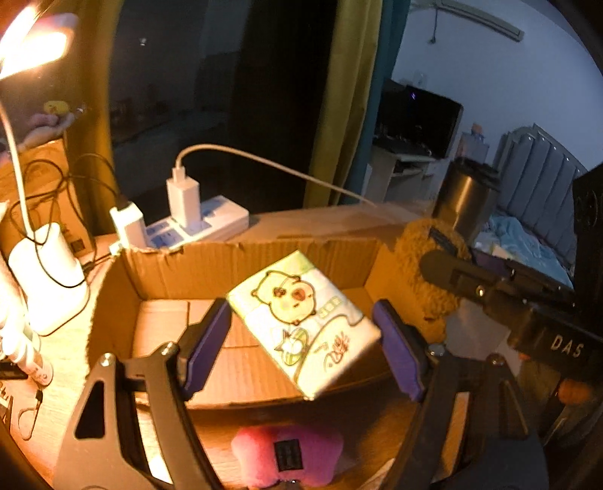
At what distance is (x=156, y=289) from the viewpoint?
191 mm

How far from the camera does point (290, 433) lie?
112mm

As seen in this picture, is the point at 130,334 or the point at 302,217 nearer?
the point at 130,334

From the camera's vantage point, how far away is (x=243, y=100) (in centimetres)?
60.0

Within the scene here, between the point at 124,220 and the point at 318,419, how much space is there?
0.244 m

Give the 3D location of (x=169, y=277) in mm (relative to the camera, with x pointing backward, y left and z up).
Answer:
(-189, 121, -31)

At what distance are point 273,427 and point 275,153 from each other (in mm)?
817

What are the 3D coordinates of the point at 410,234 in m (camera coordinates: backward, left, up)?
(-0.128, -0.067, 0.005)

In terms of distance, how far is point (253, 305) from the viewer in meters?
0.101

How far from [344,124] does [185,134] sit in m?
0.524

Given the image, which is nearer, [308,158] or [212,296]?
[212,296]

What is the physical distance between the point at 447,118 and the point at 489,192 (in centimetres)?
146.6

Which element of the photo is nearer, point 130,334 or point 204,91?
point 130,334

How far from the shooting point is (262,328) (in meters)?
0.095

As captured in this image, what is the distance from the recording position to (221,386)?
5.98 inches

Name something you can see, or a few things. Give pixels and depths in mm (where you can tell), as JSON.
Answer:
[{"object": "lit desk lamp", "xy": [41, 271]}, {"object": "tissue pack", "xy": [303, 322], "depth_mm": 97}, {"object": "pink plush", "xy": [286, 457]}, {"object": "open cardboard box", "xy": [211, 271], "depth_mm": 198}, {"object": "white power strip", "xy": [196, 225], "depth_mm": 273}]

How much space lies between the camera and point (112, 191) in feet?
0.939

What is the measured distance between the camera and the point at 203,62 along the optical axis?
0.446m
